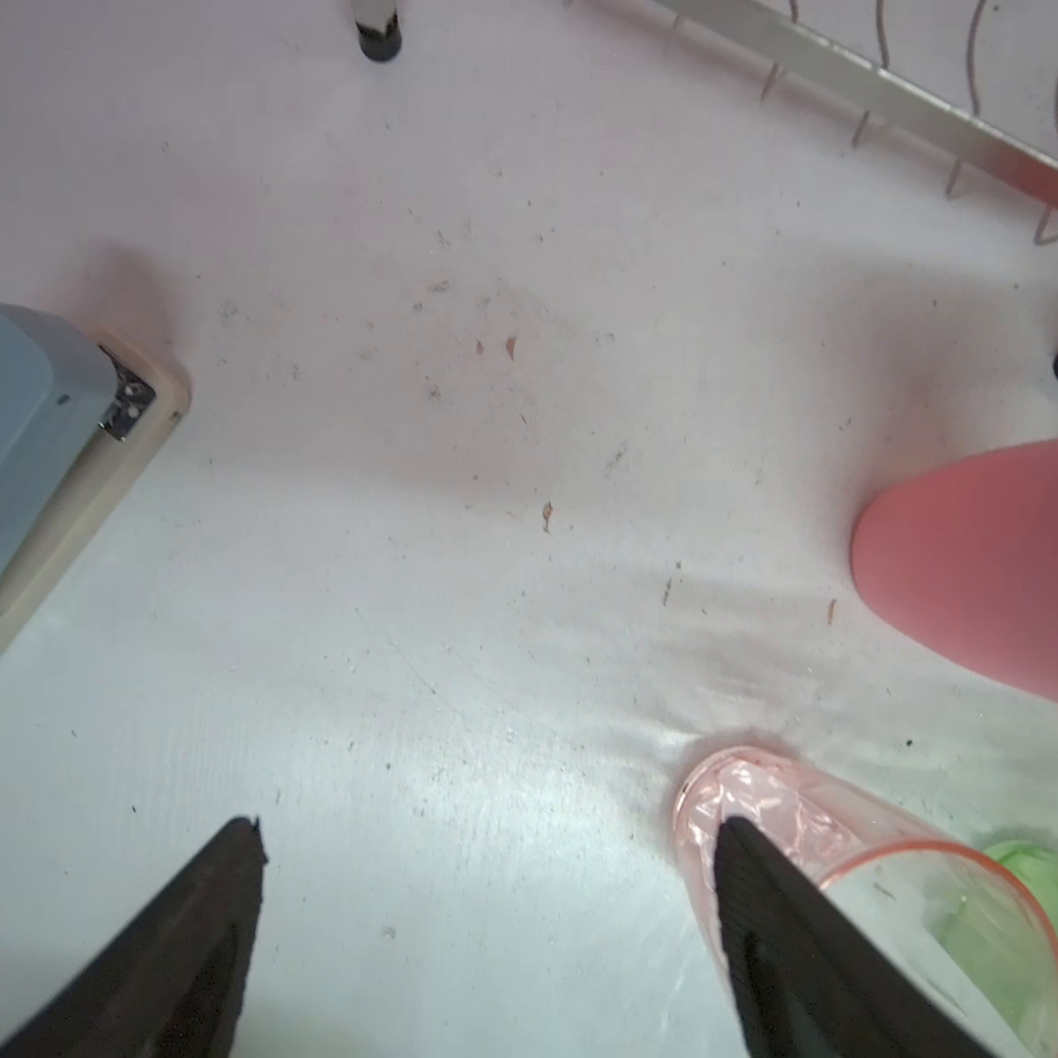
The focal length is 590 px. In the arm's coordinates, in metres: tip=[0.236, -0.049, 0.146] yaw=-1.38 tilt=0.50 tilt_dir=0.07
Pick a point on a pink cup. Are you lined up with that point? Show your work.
Pink cup: at (1055, 597)
Where the gripper would land: (458, 671)
Offset right in the picture ≈ 0.147 m
Offset up in the picture ≈ 0.034 m
Picture right, in the arm's axes = (cos(yaw), sin(yaw)) = (cos(-1.38), sin(-1.38)) = (0.190, -0.982)
Picture up, in the arm's axes = (-sin(yaw), cos(yaw)) = (0.982, 0.190)
Move = offset right · picture right + offset up · picture up = 0.147 · (0.190, -0.982) + 0.034 · (0.982, 0.190) = (0.061, -0.138) m
Target = tip + move = (0.236, -0.049) + (0.061, -0.138) = (0.297, -0.187) m
Distance to move = √(0.061² + (-0.138)²) = 0.151 m
Lined up (within 0.02 m)? 0.151 ≥ 0.02, so no
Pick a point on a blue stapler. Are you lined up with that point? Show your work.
Blue stapler: at (33, 416)
Where the gripper would land: (458, 671)
Offset right in the picture ≈ -0.119 m
Offset up in the picture ≈ 0.080 m
Picture right, in the arm's axes = (cos(yaw), sin(yaw)) = (cos(-1.38), sin(-1.38)) = (0.190, -0.982)
Picture up, in the arm's axes = (-sin(yaw), cos(yaw)) = (0.982, 0.190)
Move = offset right · picture right + offset up · picture up = -0.119 · (0.190, -0.982) + 0.080 · (0.982, 0.190) = (0.056, 0.132) m
Target = tip + move = (0.236, -0.049) + (0.056, 0.132) = (0.292, 0.083) m
Distance to move = √(0.056² + 0.132²) = 0.143 m
Lined up (within 0.02 m)? 0.143 ≥ 0.02, so no
